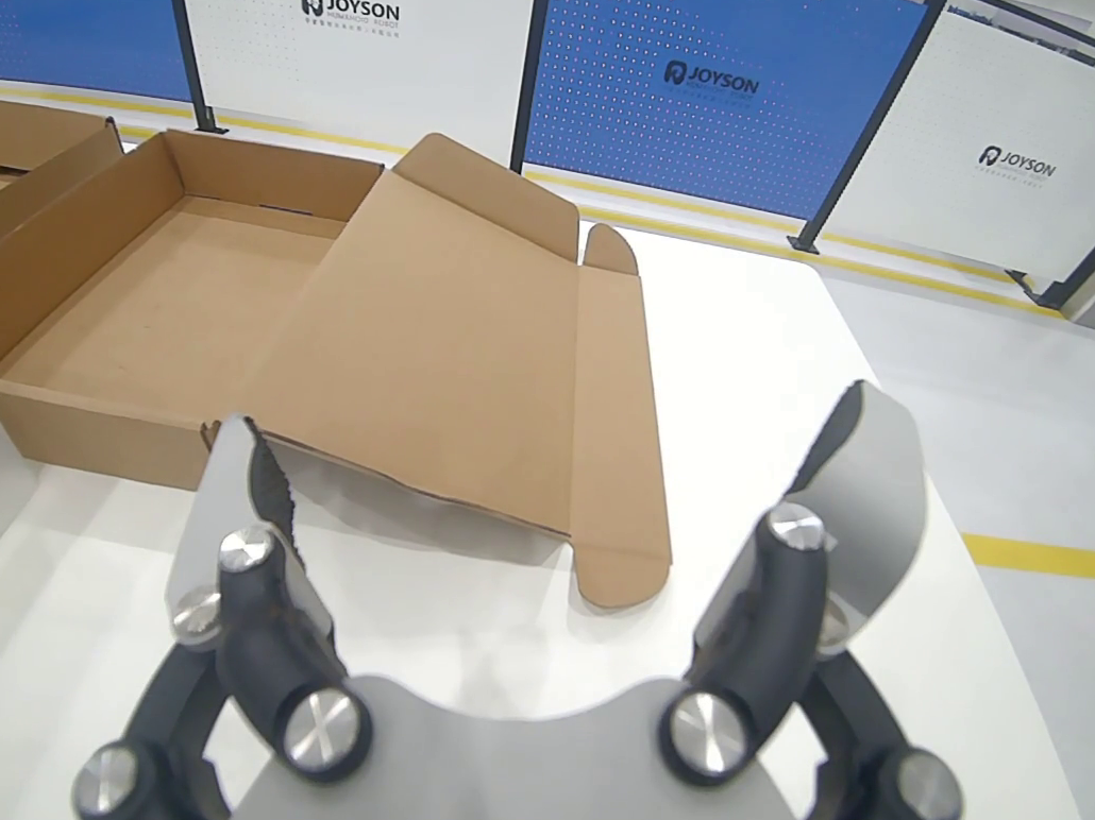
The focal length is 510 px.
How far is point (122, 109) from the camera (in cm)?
231.3
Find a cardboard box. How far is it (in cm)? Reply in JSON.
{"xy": [414, 323], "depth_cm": 35.4}
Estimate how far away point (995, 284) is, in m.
2.471
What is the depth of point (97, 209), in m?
0.393
